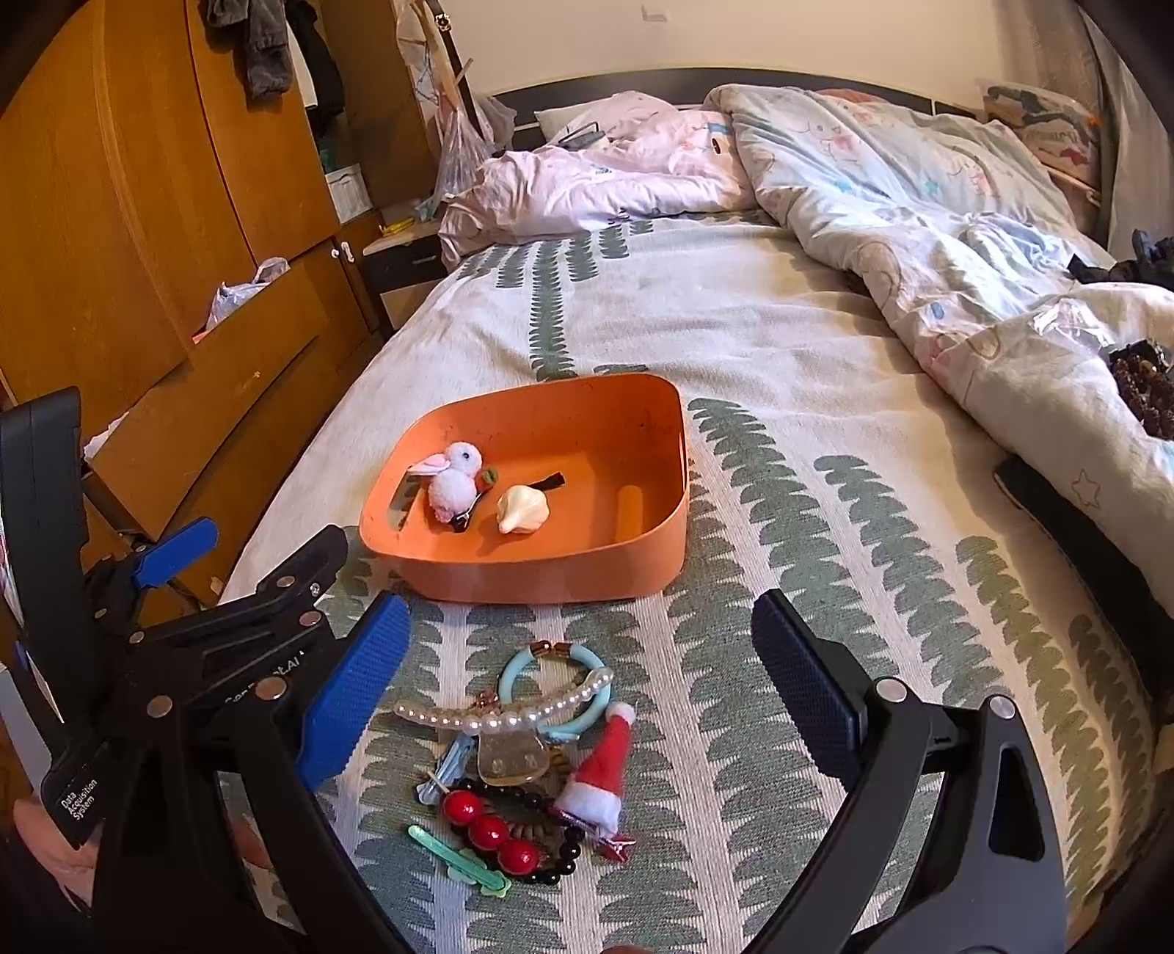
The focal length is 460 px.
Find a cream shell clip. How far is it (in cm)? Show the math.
Pixel: (522, 508)
Endpoints: (496, 510), (549, 510)
Span in pixels = 549 − 496 = 53 px
Physical span ≈ 3.5 cm
Depth = focal length × physical span ÷ span in pixels = 460 × 3.5 ÷ 53 = 30.4 cm
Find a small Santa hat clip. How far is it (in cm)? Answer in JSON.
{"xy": [606, 764], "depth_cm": 17.1}
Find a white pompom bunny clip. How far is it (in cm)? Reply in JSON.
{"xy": [459, 481], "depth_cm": 32.0}
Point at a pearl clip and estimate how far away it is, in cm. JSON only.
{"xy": [505, 715], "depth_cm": 18.5}
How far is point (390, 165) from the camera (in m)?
1.413
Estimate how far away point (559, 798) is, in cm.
16.2
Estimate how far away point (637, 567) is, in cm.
22.3
